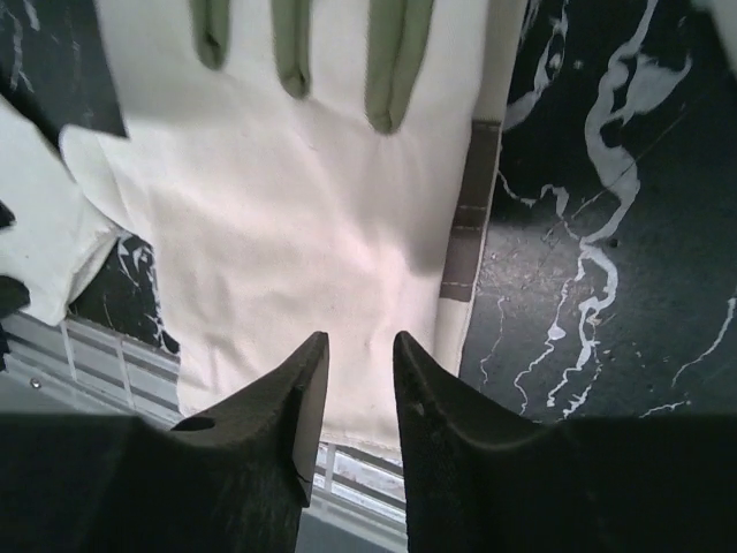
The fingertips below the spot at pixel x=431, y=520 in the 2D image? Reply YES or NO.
NO.
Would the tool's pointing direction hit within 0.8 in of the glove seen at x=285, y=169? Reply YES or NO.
NO
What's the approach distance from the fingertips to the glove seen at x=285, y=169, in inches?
Roughly 2.6 in.
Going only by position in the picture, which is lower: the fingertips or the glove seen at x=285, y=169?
The fingertips.
